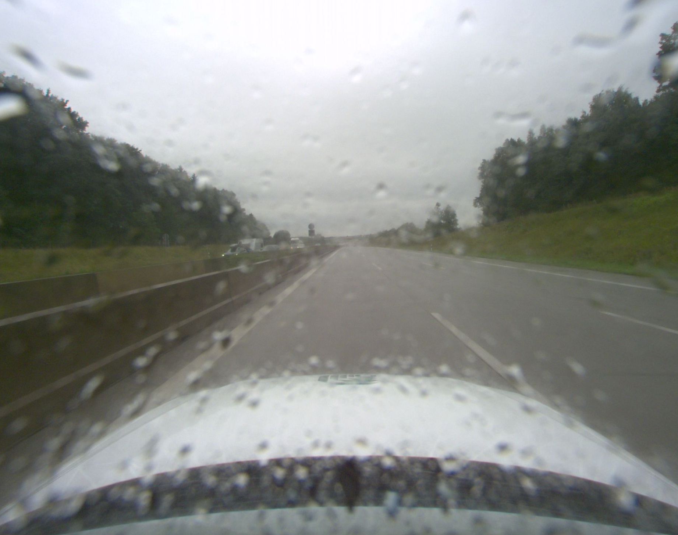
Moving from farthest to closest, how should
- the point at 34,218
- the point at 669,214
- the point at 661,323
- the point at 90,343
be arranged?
the point at 34,218
the point at 669,214
the point at 661,323
the point at 90,343

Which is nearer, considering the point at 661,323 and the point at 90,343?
the point at 90,343

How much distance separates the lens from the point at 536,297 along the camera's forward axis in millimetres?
9368

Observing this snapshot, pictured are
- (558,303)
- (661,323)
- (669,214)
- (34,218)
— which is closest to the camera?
(661,323)

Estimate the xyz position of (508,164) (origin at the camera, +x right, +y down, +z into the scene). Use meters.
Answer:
(34.53, -20.77, 70.71)

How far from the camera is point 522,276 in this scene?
15.0 metres

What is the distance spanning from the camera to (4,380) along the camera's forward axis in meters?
2.88

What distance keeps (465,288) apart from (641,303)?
435cm

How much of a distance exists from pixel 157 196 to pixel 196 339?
83.8 m

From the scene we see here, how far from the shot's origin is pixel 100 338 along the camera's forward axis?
393cm

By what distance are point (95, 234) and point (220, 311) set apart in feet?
207

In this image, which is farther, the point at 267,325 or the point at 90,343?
the point at 267,325

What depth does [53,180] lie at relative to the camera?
176 ft

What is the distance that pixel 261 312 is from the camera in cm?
789

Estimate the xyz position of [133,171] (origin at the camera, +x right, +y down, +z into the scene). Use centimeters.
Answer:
(-4307, -2008, 7381)

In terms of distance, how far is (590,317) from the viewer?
22.6ft

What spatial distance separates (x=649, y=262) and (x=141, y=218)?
239 feet

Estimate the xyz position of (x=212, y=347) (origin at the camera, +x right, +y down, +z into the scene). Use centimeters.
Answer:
(-186, 114, 537)

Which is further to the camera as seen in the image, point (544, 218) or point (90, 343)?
point (544, 218)

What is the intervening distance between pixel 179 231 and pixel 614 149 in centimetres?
7879

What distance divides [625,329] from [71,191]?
68.5 m

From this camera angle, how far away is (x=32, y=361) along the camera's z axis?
3143 millimetres

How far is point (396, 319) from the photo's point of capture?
714 cm
